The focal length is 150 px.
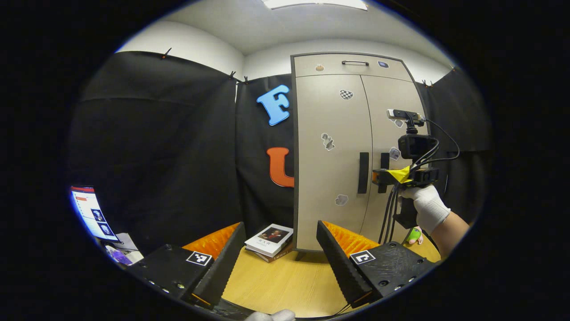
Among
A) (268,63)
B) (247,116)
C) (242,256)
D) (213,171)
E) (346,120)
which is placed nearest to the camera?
(346,120)

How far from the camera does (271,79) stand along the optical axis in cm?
98.8

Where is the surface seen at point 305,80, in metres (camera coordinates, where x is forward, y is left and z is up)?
(0.449, -0.082, 0.350)

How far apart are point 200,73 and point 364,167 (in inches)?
42.83

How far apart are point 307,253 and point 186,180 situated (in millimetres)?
812

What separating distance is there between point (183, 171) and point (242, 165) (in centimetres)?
45.0

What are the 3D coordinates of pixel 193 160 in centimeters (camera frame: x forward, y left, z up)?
(70.0, 51.7, 1.2)

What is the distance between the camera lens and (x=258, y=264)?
0.544m

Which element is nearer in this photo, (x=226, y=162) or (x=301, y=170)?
(x=301, y=170)

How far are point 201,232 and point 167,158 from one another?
557 millimetres

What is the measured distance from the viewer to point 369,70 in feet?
1.200

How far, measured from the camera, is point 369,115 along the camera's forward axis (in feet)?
1.296

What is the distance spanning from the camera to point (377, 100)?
37.7 centimetres

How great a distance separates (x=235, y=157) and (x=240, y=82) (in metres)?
0.753

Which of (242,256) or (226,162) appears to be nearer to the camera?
(242,256)

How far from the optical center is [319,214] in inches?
18.87

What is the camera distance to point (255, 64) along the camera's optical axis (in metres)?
1.433

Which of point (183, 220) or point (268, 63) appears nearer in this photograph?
point (183, 220)

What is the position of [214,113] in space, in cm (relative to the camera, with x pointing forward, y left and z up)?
(81.0, 45.8, 36.7)

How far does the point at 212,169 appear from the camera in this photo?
818mm

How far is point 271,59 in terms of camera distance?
4.459ft

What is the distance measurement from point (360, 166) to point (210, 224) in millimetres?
923

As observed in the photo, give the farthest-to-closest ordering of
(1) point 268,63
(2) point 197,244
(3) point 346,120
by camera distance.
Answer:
(1) point 268,63, (3) point 346,120, (2) point 197,244
